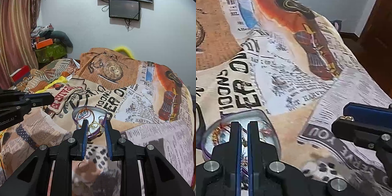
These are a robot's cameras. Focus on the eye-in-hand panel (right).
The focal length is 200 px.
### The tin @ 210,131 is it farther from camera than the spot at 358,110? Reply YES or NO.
YES

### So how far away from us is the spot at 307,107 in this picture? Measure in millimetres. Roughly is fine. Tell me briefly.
The spot at 307,107 is at a depth of 327 millimeters.

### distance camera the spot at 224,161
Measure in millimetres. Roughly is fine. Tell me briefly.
From the lens, the spot at 224,161 is about 84 millimeters away.

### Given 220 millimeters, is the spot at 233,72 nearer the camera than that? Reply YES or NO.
NO

